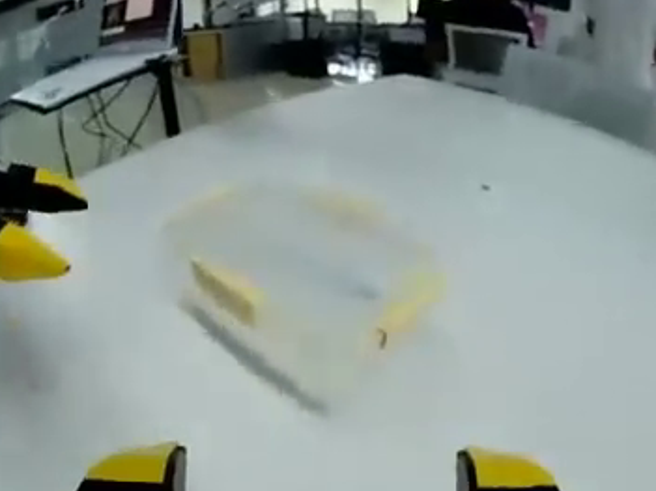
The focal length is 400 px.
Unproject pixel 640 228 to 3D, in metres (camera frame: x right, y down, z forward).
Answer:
(0.419, -0.033, 0.411)

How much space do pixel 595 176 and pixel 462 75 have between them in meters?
1.83

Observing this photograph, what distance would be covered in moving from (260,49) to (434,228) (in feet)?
16.87

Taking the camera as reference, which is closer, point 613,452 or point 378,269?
point 613,452

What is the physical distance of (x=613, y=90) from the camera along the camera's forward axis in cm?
77.7

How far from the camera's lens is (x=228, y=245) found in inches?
14.39

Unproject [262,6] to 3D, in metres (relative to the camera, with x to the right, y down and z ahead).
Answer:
(-0.910, -3.526, 4.988)

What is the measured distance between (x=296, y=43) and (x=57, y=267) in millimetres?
5406

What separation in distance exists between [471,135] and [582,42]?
2864 mm

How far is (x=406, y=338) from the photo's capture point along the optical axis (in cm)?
27.2

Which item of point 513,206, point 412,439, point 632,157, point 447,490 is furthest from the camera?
point 632,157

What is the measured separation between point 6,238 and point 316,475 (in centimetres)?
22.1

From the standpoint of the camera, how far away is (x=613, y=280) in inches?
12.71

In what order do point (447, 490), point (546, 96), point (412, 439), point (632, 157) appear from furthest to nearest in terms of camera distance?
point (546, 96) > point (632, 157) > point (412, 439) > point (447, 490)

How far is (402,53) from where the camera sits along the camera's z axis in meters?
4.20

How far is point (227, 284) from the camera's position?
0.22 metres

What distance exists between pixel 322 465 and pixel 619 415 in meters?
0.21

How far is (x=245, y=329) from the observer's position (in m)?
0.28

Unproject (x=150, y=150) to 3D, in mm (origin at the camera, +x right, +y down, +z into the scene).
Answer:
(-296, -166, 609)

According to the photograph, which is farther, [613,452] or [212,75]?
[212,75]

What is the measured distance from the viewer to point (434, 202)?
436 millimetres

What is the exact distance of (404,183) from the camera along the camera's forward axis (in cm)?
47.3

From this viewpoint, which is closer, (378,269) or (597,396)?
(597,396)
